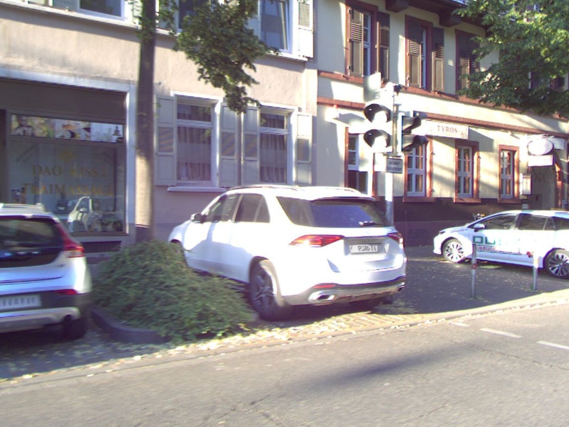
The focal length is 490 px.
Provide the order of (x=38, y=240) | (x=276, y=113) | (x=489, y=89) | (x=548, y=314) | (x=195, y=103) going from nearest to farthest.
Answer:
(x=38, y=240), (x=548, y=314), (x=195, y=103), (x=276, y=113), (x=489, y=89)

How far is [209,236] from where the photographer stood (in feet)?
25.9

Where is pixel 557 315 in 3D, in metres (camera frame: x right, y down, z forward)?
(3.82, 1.37, 7.41)

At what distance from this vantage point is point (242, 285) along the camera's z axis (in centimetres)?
682

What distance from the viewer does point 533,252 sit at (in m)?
12.0

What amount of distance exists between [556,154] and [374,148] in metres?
19.1

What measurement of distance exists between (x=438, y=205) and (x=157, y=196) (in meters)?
11.0

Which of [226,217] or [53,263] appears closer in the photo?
[53,263]

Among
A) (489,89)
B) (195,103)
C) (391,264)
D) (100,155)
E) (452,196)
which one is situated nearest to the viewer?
(391,264)

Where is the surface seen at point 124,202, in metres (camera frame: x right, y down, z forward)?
(-3.93, -0.27, 11.73)

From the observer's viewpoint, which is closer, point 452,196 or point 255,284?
point 255,284

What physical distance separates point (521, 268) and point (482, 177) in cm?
889

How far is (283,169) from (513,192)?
11.6 meters

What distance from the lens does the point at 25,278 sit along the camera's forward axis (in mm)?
4450

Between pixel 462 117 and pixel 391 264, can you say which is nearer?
pixel 391 264

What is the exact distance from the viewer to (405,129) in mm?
7756

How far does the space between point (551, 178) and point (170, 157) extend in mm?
18840

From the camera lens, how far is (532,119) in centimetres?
2220

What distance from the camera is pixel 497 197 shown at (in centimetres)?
2075

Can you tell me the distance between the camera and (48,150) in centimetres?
1143

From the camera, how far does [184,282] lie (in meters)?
6.10

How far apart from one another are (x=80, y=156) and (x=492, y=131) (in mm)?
16031

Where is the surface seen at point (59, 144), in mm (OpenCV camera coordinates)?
(-5542, -1615, 11533)
